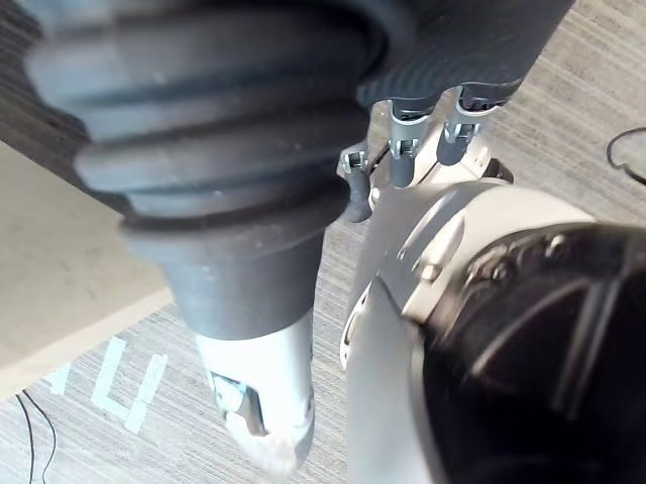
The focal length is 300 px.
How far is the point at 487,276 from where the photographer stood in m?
0.077

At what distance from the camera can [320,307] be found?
715mm

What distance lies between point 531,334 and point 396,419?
0.036m

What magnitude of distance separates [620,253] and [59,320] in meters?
0.581

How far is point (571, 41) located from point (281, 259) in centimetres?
74.0

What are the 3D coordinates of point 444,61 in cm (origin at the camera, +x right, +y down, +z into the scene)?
(3.2, -4.9, 7.7)

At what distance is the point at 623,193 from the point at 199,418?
1134 millimetres

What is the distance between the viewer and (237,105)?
1.91 inches

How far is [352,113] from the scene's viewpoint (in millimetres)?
61

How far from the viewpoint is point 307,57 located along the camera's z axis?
0.156 feet

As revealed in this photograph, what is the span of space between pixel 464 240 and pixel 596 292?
0.096 feet

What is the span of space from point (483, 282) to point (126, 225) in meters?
0.082

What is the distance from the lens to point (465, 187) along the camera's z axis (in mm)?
95

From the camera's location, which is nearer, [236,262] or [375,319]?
[236,262]

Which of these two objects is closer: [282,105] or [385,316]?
[282,105]

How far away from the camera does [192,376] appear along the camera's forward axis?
2.728 feet

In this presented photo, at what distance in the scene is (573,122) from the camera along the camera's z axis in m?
0.553

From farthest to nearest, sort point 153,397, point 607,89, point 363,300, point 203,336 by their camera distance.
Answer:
1. point 153,397
2. point 607,89
3. point 363,300
4. point 203,336

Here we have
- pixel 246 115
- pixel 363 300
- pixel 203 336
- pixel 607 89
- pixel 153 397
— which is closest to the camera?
pixel 246 115

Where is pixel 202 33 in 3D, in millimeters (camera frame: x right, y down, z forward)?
(-15, -30, 41)

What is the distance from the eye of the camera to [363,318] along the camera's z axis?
9.7cm

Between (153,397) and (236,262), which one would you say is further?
(153,397)

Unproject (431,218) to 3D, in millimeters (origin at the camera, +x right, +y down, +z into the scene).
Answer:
(35, -11, 93)
